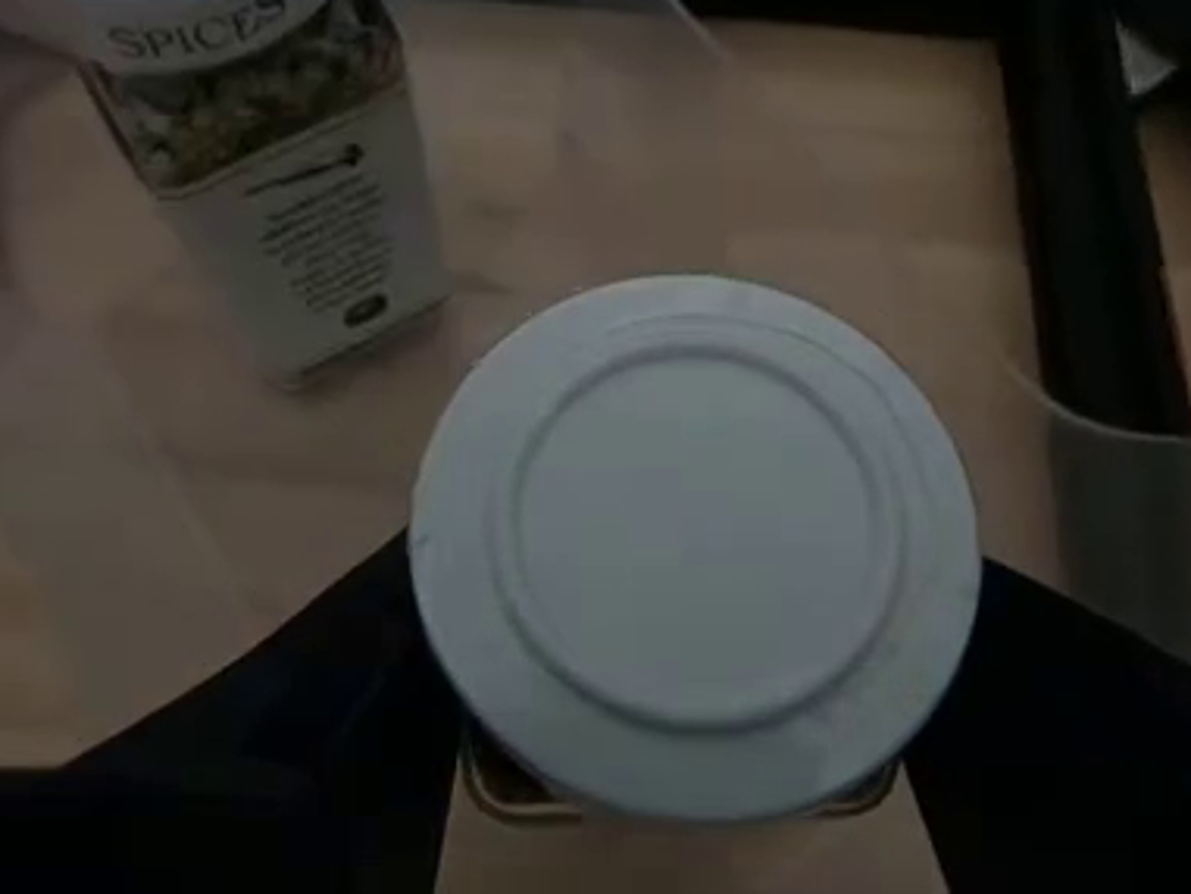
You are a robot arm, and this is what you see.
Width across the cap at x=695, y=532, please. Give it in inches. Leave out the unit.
1.8
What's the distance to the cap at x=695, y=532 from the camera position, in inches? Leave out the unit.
3.1
